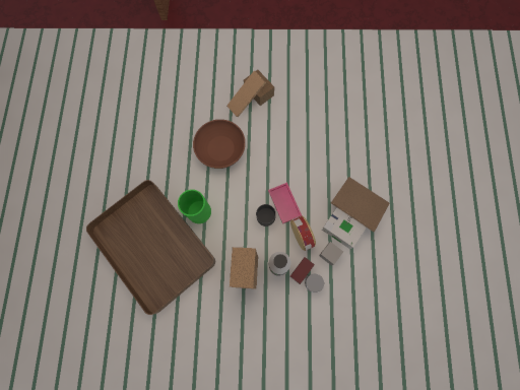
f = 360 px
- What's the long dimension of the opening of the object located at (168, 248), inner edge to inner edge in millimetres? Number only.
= 288
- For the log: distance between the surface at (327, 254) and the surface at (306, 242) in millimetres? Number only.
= 71
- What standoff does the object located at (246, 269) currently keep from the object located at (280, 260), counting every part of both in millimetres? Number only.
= 29
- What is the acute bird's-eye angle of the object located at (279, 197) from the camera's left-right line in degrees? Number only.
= 68
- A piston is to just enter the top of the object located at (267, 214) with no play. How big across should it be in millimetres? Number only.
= 49
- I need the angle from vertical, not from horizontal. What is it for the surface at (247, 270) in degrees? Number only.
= 90
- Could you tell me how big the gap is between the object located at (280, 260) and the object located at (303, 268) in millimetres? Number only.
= 13
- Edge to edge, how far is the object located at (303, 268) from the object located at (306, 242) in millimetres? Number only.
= 16
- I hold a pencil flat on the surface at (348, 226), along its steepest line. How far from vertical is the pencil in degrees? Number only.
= 90
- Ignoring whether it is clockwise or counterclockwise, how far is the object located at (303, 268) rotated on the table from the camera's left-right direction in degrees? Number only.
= 52
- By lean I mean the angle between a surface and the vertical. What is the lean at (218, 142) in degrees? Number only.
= 89
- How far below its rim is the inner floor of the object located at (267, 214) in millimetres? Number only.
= 40
